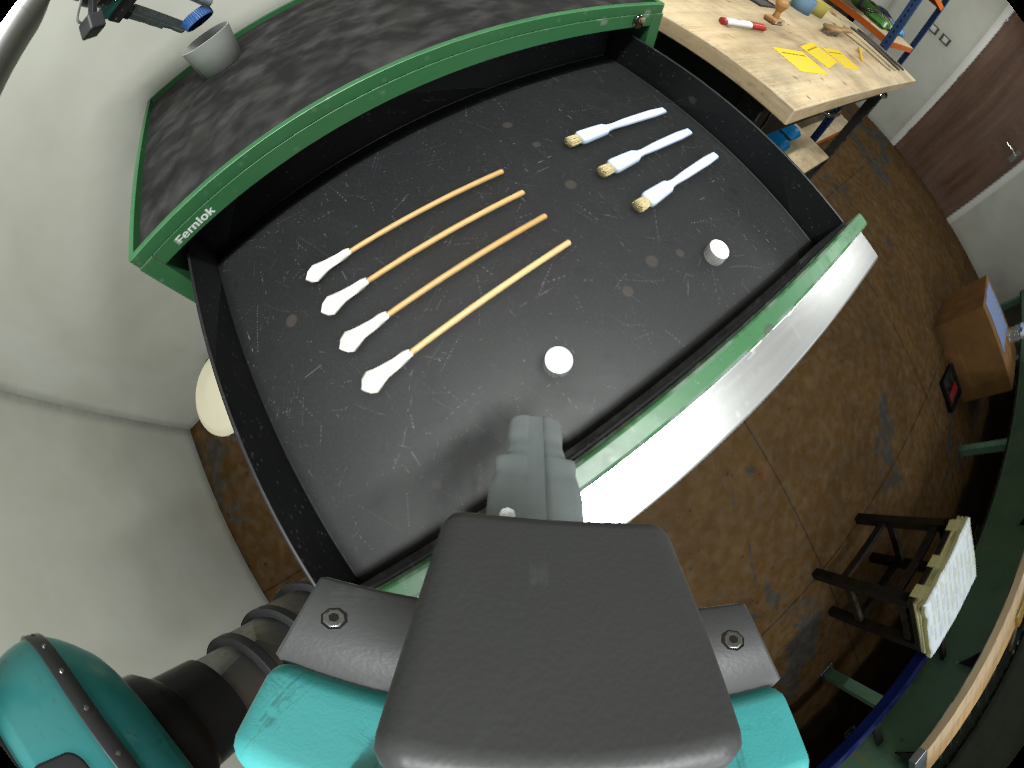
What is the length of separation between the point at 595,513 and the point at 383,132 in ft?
1.468

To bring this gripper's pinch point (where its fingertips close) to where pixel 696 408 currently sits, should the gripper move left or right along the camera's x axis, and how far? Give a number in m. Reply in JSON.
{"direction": "right", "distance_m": 0.108}

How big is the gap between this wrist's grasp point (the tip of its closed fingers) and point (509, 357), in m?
0.147

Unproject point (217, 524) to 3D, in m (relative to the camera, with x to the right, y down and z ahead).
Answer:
(-1.082, 0.516, 1.024)

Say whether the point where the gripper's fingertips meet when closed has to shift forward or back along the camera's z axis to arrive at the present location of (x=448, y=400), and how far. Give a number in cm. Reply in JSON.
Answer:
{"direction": "forward", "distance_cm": 13.3}

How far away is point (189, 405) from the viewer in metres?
1.045

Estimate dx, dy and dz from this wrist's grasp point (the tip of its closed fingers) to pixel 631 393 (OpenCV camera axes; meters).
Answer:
(0.088, -0.014, 0.133)

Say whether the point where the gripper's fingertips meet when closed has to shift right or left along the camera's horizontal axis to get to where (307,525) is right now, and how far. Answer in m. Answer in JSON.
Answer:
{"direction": "left", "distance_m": 0.173}

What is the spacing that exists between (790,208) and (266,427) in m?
0.609

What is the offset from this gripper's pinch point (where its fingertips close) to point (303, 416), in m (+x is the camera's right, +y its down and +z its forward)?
(-0.194, 0.007, 0.131)

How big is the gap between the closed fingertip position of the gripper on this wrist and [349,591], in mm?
119

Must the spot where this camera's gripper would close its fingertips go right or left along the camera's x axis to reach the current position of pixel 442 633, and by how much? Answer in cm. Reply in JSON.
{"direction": "left", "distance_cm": 1.6}

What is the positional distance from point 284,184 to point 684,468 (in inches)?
18.63

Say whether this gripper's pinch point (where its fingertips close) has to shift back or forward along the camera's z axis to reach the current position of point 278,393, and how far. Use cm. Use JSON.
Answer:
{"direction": "forward", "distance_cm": 13.5}

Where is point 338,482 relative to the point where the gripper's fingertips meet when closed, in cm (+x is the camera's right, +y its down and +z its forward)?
(-15.5, 6.1, 12.0)

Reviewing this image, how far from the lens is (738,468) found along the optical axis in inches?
43.55

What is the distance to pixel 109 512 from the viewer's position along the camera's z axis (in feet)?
1.892

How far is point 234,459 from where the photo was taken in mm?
1124

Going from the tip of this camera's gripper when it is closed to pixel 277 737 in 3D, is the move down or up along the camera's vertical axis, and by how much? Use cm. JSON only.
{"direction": "down", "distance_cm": 2.3}

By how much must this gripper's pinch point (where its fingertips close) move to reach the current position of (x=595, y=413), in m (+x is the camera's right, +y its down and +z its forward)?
(0.057, 0.002, 0.130)
